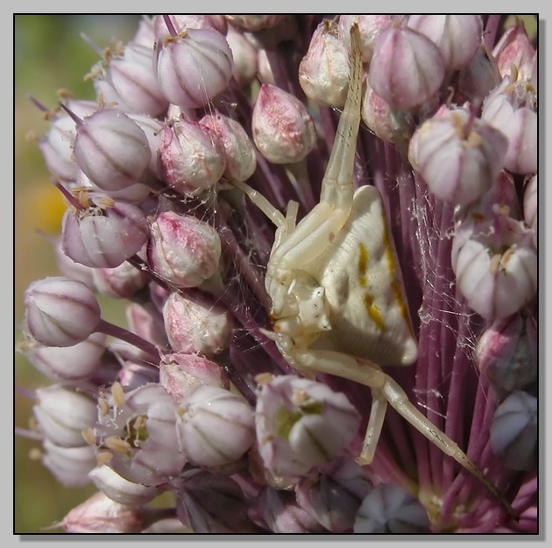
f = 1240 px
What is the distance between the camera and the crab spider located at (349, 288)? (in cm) 5.8
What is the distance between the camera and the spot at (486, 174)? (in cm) 5.3
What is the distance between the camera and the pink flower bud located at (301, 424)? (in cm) 5.2
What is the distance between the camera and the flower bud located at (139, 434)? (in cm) 5.7
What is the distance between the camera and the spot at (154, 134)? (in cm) 6.1
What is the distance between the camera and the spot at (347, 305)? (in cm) 5.8
